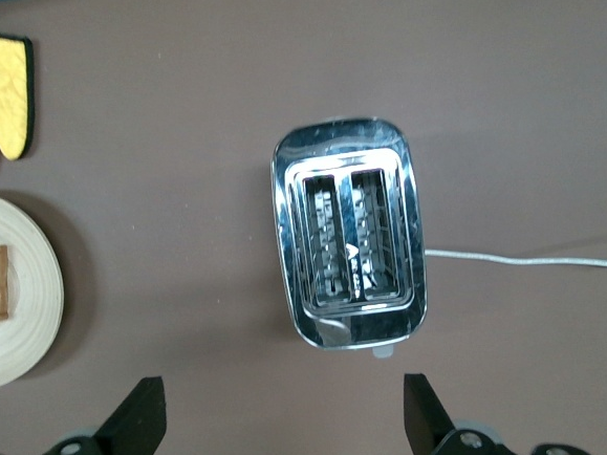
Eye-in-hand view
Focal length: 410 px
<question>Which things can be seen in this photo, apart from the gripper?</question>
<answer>There is a shiny metal-topped toaster with a pale cord, part of a white round plate with a brown item on it, and part of a yellow item with black edging.</answer>
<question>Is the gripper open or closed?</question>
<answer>The gripper is open, with its two black fingers spread well apart.</answer>
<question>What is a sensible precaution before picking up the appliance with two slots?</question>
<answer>Unplug it and let it cool.</answer>
<question>Does the camera see the spot at x=472, y=41 at a greater distance than the spot at x=104, y=440? Yes or no?</question>
<answer>Yes</answer>
<question>Guess how far the plate at x=26, y=317 is from the lens. (in millimetres) Number only.</question>
<answer>620</answer>
<question>Estimate the camera's range to the spot at x=495, y=275. (in millimetres) Number only.</question>
<answer>602</answer>
<question>Distance from camera to the spot at x=438, y=149: does it exceed 1000 millimeters? Yes or no?</question>
<answer>No</answer>
